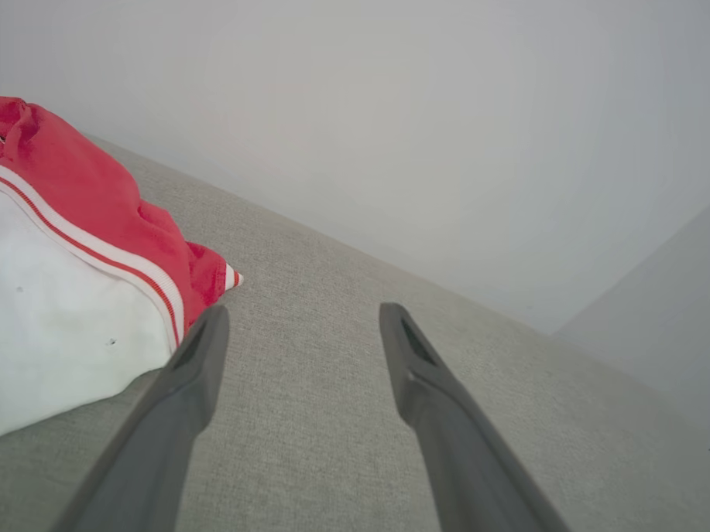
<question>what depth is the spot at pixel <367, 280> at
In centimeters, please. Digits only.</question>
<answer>38.9</answer>
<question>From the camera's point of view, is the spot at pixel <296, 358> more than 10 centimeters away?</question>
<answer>Yes.</answer>
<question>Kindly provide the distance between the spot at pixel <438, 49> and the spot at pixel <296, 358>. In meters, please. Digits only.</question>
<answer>0.445</answer>
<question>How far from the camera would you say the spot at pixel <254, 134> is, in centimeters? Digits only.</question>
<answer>53.1</answer>
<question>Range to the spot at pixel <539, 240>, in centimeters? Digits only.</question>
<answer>68.3</answer>
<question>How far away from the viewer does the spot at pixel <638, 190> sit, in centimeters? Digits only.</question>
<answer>64.9</answer>
